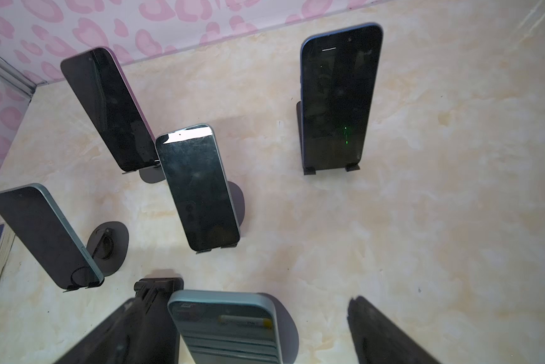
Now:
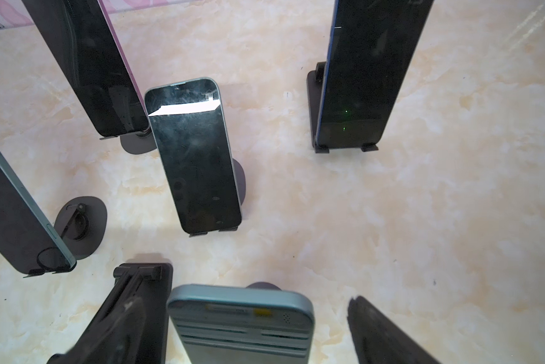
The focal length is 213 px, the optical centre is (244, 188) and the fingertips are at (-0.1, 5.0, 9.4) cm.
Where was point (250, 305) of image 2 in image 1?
[225, 304]
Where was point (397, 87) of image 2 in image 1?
[365, 116]
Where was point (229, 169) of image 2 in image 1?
[225, 195]
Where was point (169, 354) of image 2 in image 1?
[181, 359]
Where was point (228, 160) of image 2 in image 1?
[224, 188]
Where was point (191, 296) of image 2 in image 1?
[180, 299]
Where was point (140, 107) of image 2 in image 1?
[153, 147]
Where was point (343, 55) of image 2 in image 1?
[313, 94]
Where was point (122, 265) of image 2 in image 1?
[141, 280]
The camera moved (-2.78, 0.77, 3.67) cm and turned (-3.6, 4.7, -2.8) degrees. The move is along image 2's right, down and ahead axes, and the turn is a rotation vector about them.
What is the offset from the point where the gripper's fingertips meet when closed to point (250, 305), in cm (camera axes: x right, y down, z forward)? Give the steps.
Same point in image 1: (225, 304)
Lens distortion: small
Corrected for the turn = (225, 304) rotated by (3.6, -4.7, 2.8) degrees = (203, 287)
Disparity in x = 203 − 250 = -47 px
Pixels from centre = 203 − 244 = -41 px
Depth = (focal length × move right − pixels from centre × move ahead) / disparity = (213 × (-2.78) − (-41) × 3.67) / (-47) = (-592.14 − (-150.47)) / (-47) = -441.67 / (-47) = 9.4 cm
Right of the camera ≈ 0.3 cm
Down from the camera ≈ 4.8 cm
From the fingertips = (right, down, depth) − fingertips = (0.3, 4.8, 9.4) − (-0.1, 5.0, 9.4) = (0.4, -0.2, 0.0) cm
Is that point where the fingertips would close? yes
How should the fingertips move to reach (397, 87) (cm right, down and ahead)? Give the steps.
Same point in image 1: (365, 116)
Lens distortion: small
Corrected for the turn = (365, 116) rotated by (3.6, -4.7, 2.8) degrees = (349, 110)
Disparity in x = 349 − 397 = -48 px
Pixels from centre = 349 − 244 = 105 px
Depth = (focal length × move right − pixels from centre × move ahead) / disparity = (213 × (-2.78) − 105 × 3.67) / (-48) = (-592.14 − 385.35) / (-48) = -977.49 / (-48) = 20.4 cm
Right of the camera ≈ 14.7 cm
Down from the camera ≈ -9.1 cm
From the fingertips = (right, down, depth) − fingertips = (14.7, -9.1, 20.4) − (-0.1, 5.0, 9.4) = (14.8, -14.1, 11.0) cm
Is that point where the fingertips would close? no
